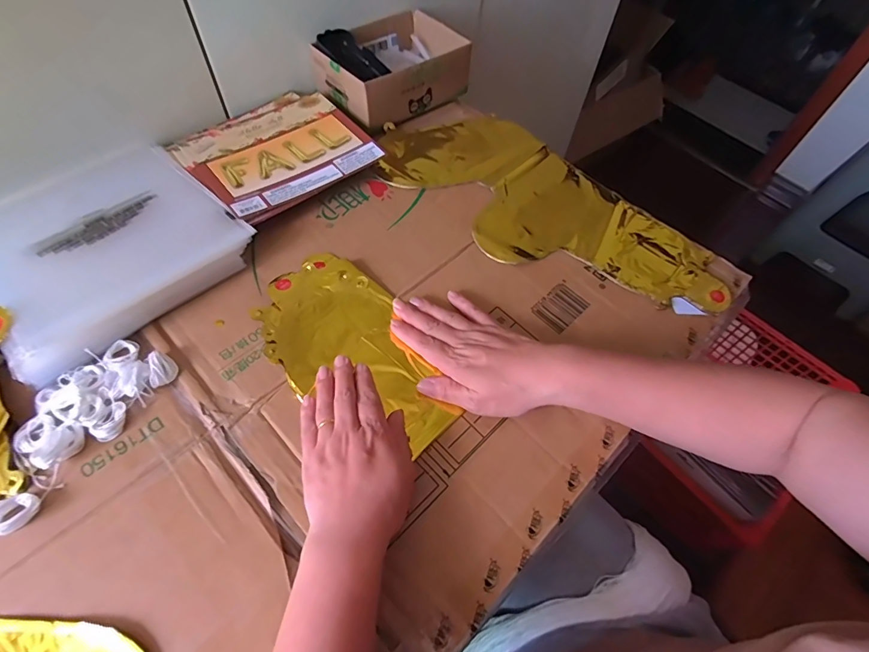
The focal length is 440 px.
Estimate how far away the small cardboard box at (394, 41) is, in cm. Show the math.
Edge pixels: (324, 95), (468, 39)
Real size: about 21.6 cm
Apparent size = sqrt((468 - 324)^2 + (95 - 39)^2) = 155 px
Distance = focal length * real size / apparent size = 440 * 21.6 / 155 = 61.3 cm
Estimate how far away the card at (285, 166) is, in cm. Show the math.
Edge pixels: (164, 148), (380, 155)
Real size: about 26.0 cm
Apparent size = sqrt((380 - 164)^2 + (155 - 148)^2) = 216 px
Distance = focal length * real size / apparent size = 440 * 26.0 / 216 = 53.0 cm
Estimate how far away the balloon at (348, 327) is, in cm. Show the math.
Edge pixels: (281, 274), (419, 456)
Real size: about 21.6 cm
Apparent size = sqrt((419 - 281)^2 + (456 - 274)^2) = 228 px
Distance = focal length * real size / apparent size = 440 * 21.6 / 228 = 41.7 cm
